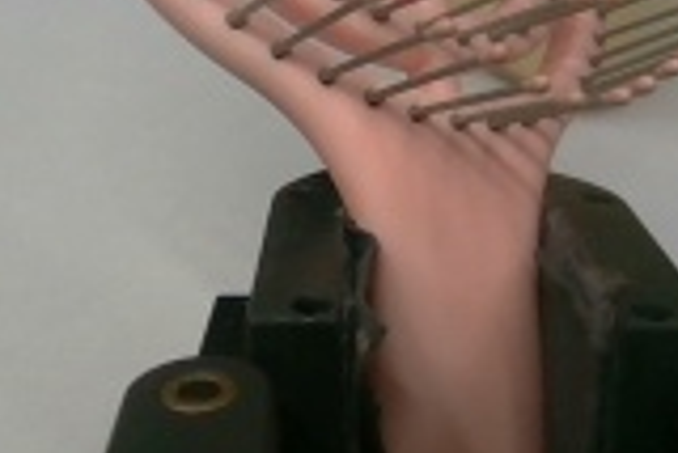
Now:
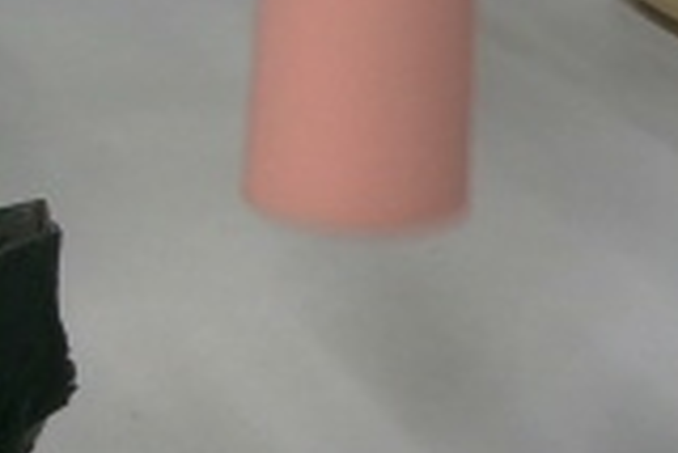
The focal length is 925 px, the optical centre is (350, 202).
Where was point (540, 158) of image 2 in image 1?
hidden
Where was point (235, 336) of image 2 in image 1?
[86, 425]
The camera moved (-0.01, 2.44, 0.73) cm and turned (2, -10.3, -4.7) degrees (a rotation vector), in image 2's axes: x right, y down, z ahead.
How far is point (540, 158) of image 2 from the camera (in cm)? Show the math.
Match in image 1: hidden, so can't triangulate
Depth ≈ 25.2 cm
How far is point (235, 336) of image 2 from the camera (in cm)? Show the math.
Match in image 1: (86, 425)
Lens distortion: small
With the camera's turn undone = (86, 425) rotated by (-2, 10.3, 4.7) degrees = (239, 436)
Shift in y = 436 - 336 = 100 px
Pixels from centre = 436 - 202 = 234 px
Depth = (focal length * move down - pixels from centre * move ahead) / shift = (925 * 2.44 - 234 * 0.73) / 100 = (2257 - 170.82) / 100 = 2086.18 / 100 = 20.9 cm
